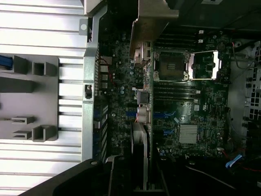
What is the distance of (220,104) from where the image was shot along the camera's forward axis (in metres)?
0.385

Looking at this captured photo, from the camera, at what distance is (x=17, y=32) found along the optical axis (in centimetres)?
38.8

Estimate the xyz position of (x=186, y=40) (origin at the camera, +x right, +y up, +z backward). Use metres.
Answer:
(0.132, 0.137, -0.372)

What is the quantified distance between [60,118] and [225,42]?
443 mm

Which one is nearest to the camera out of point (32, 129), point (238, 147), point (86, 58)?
point (86, 58)

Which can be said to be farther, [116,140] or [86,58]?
[116,140]

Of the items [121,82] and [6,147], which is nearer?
[121,82]

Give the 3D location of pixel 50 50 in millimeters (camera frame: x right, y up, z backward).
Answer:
(-194, 122, -390)

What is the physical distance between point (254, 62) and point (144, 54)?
382 millimetres

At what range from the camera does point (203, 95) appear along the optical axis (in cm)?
38.2

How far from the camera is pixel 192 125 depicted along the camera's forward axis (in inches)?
15.04

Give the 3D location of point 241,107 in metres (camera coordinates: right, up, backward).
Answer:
(0.282, -0.019, -0.400)

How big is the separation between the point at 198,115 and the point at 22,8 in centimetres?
49.6

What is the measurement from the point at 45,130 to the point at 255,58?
1.658 ft

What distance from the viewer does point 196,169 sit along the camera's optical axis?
0.315 ft

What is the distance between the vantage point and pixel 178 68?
376mm

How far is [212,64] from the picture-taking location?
0.378 metres

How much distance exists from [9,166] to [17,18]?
0.370 metres

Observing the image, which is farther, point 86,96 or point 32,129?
point 32,129

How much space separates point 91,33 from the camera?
0.794 ft

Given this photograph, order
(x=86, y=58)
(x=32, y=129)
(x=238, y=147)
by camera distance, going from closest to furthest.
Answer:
(x=86, y=58)
(x=32, y=129)
(x=238, y=147)

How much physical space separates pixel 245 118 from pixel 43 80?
512 millimetres

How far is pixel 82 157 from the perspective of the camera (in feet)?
0.767
